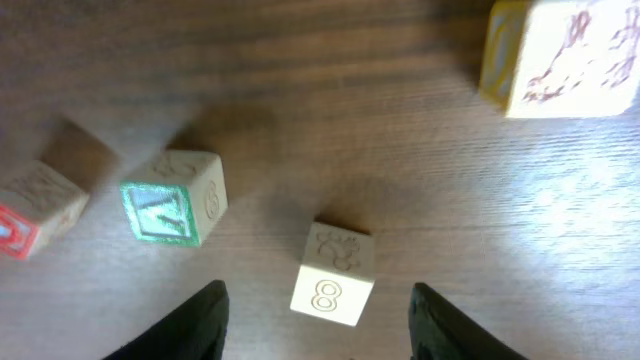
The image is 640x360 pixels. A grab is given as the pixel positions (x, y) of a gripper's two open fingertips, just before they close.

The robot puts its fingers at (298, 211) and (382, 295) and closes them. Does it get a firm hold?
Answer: Yes

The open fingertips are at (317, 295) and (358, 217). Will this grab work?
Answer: Yes

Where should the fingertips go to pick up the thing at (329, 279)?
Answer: [[281, 245], [388, 274]]

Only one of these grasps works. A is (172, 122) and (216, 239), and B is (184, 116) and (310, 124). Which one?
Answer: A

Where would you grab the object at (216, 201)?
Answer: [[165, 112], [204, 245]]

